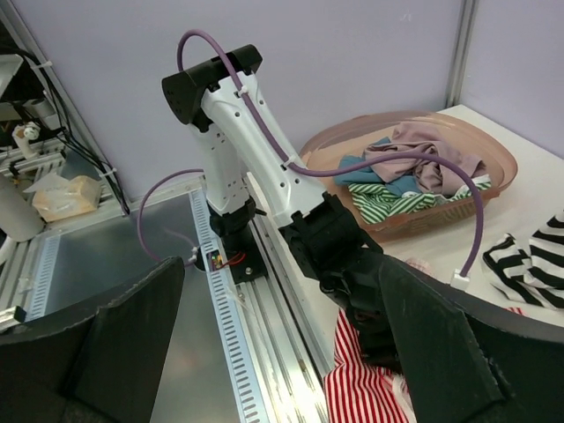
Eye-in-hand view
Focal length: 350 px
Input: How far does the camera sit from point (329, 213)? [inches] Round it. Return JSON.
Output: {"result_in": 16}
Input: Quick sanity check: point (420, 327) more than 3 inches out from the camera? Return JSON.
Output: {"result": true}
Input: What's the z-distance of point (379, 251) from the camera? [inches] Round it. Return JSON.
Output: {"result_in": 16}
